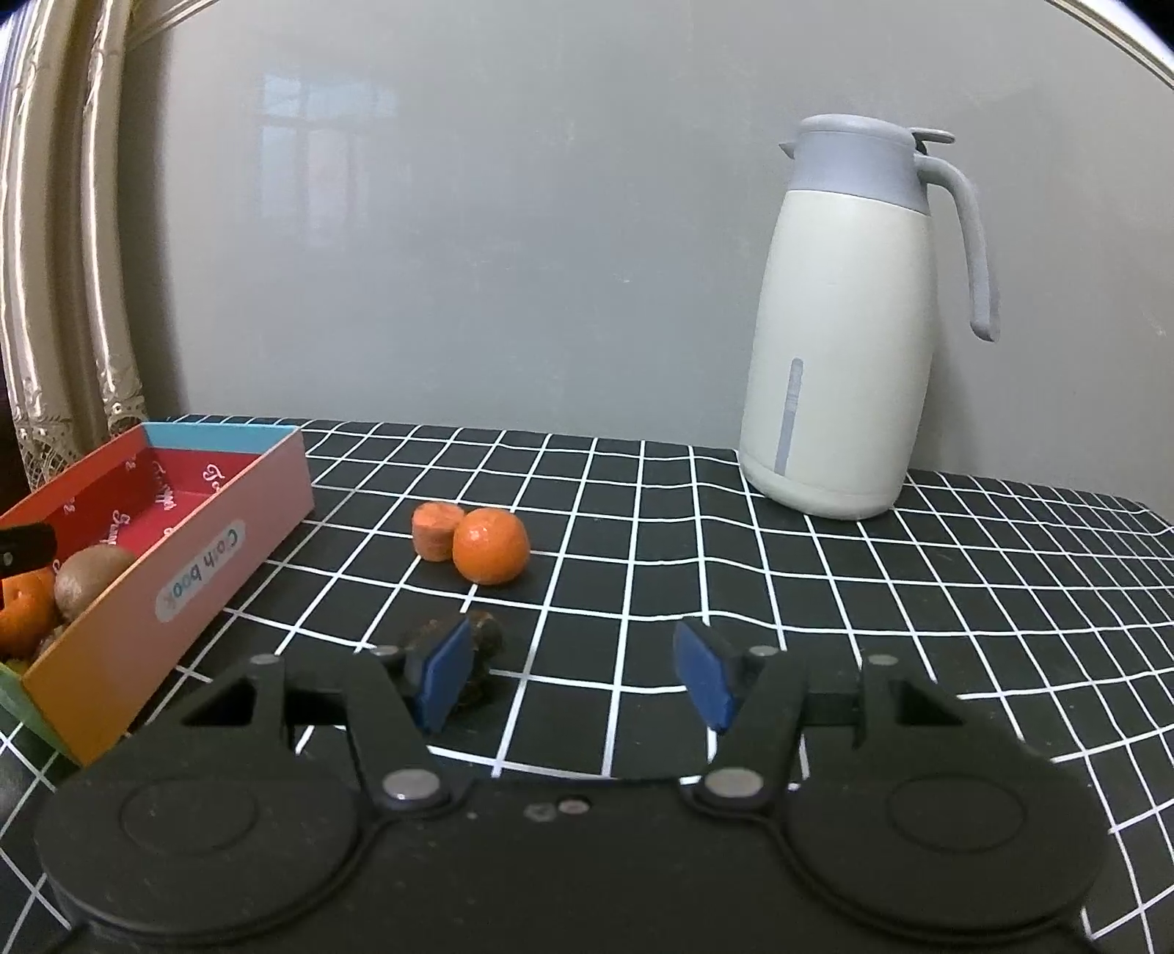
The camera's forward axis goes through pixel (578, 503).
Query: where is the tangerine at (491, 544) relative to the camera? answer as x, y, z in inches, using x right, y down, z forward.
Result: (-1.6, 0.9, 10.4)
